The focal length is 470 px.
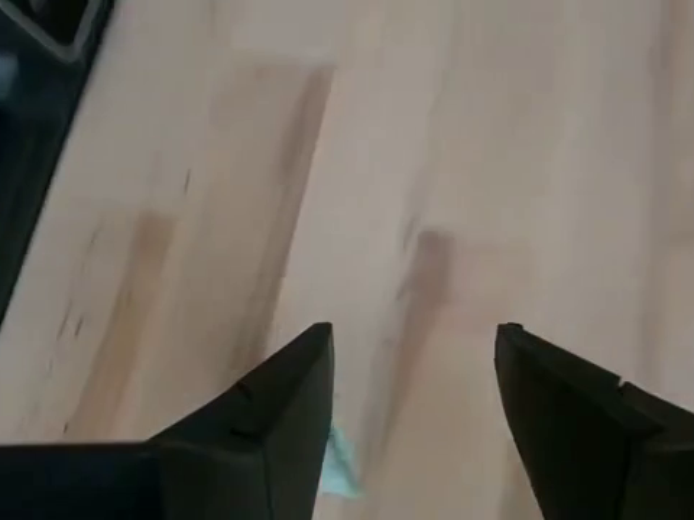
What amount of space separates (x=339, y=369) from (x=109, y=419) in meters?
0.077

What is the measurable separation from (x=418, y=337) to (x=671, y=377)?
0.273 ft

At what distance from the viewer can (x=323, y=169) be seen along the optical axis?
0.553ft

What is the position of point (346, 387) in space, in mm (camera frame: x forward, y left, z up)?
(153, 0, -42)

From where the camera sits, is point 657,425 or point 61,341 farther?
point 61,341

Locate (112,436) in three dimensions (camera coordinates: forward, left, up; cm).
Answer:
(15.6, 7.6, -5.8)

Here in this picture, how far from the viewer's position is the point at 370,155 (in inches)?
6.61

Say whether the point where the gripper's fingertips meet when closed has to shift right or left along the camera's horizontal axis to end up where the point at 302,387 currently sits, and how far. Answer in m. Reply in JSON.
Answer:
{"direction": "left", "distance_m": 0.025}

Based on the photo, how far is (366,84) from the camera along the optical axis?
6.83 inches

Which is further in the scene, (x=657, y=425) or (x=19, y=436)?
(x=19, y=436)

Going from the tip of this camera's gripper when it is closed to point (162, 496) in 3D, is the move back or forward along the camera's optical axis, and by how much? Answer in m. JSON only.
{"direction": "back", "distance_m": 0.071}

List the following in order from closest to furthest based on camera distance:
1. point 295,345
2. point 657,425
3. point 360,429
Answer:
point 657,425 < point 295,345 < point 360,429

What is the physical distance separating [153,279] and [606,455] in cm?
14.7

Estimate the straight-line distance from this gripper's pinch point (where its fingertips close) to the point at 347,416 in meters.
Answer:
0.056

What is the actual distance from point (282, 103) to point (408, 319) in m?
0.091

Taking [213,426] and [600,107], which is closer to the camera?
[213,426]

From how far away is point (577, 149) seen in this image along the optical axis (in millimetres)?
162

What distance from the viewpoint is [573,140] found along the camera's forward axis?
0.535 feet

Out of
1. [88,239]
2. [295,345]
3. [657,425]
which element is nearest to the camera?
[657,425]

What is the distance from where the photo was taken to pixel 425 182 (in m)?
0.164

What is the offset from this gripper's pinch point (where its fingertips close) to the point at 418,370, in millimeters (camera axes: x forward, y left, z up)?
(44, -6, -17)

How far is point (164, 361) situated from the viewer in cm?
16.0

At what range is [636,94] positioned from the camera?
16.5cm

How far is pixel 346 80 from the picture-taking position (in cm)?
17.5

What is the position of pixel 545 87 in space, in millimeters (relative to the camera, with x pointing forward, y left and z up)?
(168, -73, 64)

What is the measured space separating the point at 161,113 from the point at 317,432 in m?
0.140
